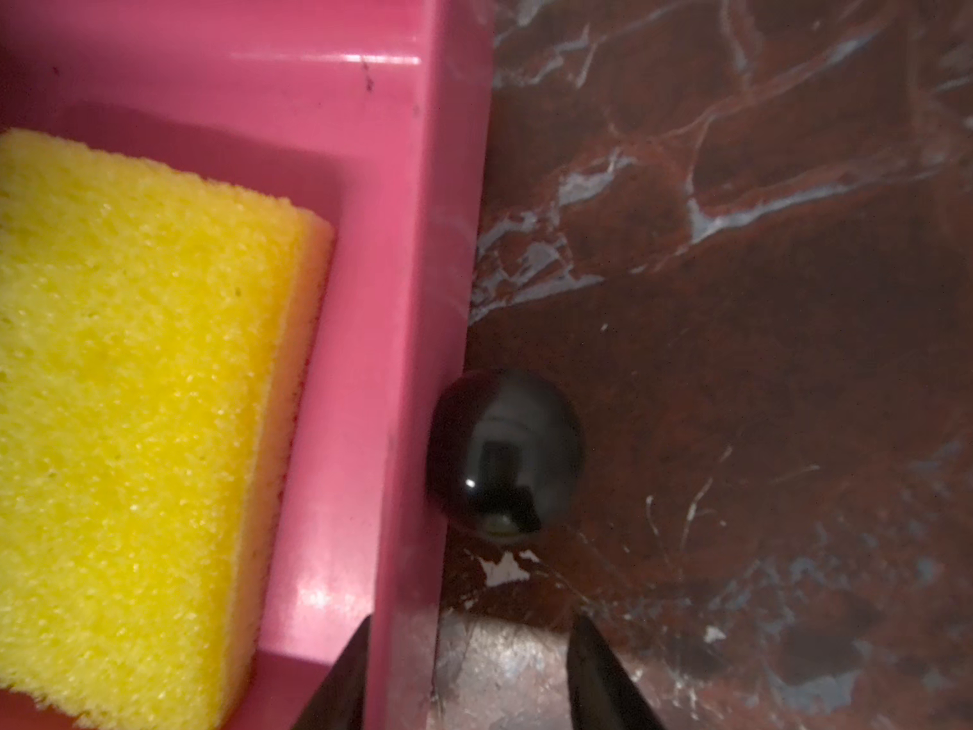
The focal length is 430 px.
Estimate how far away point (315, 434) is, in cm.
11.8
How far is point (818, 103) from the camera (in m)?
0.093
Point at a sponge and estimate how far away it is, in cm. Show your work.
Location: (135, 343)
Endpoints: (60, 709), (165, 167)
Size in pixels = sqrt((165 - 60)**2 + (709 - 167)**2) = 552 px
Real size ~ 13.1 cm
Distance = focal length * real size / size in pixels = 430 * 13.1 / 552 = 10.2 cm
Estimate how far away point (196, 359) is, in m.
0.103
